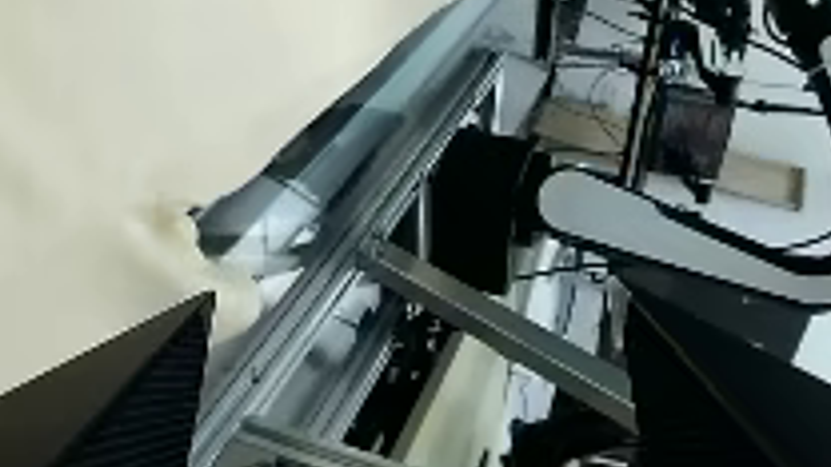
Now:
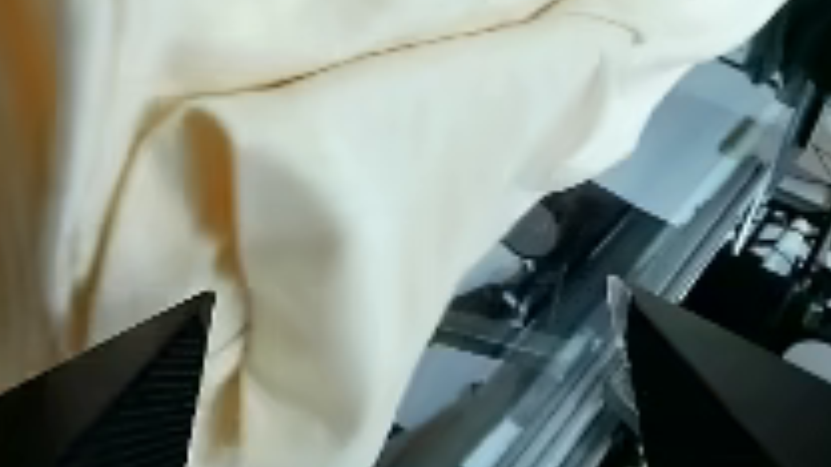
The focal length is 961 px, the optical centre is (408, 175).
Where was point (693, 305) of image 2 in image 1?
[443, 180]
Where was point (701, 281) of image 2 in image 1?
[446, 156]
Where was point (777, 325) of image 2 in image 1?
[523, 179]
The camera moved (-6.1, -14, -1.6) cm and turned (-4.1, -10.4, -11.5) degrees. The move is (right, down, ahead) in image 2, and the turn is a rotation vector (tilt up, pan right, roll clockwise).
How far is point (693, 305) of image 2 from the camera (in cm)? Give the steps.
Same point in image 1: (443, 180)
Lens distortion: small
With the camera's turn undone = (443, 180) rotated by (4.1, 10.4, 11.5) degrees = (625, 136)
Parallax in y = 136 - 305 = -169 px
Pixels from centre = 136 - 175 = -39 px
Depth = (focal length * move down - pixels from centre * move ahead) / parallax = (961 * (-14) - (-39) * (-1.6)) / (-169) = (-13454 - 62.4) / (-169) = -13516.4 / (-169) = 80.0 cm
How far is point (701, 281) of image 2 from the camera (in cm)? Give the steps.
Same point in image 1: (446, 156)
Lens distortion: small
With the camera's turn undone = (446, 156) rotated by (4.1, 10.4, 11.5) degrees = (633, 112)
Parallax in y = 112 - 281 = -169 px
Pixels from centre = 112 - 175 = -63 px
Depth = (focal length * move down - pixels from centre * move ahead) / parallax = (961 * (-14) - (-63) * (-1.6)) / (-169) = (-13454 - 100.8) / (-169) = -13554.8 / (-169) = 80.2 cm
